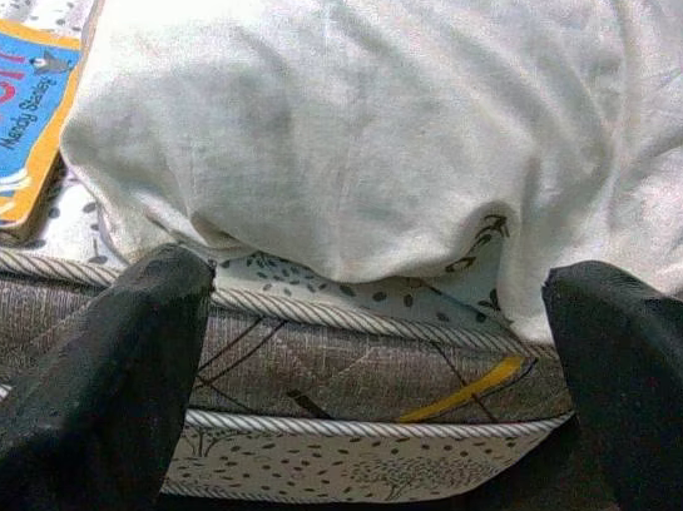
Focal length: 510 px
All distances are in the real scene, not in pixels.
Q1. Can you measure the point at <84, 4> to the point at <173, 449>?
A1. Approx. 40.4 centimetres.

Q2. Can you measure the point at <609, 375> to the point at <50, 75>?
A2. Approx. 33.8 centimetres.

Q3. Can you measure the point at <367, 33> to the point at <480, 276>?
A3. Approx. 13.0 centimetres.

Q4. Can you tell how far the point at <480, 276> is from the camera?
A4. Approx. 25.9 centimetres.

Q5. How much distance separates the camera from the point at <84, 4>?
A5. Approx. 38.0 centimetres.

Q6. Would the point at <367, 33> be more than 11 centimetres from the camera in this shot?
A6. Yes.

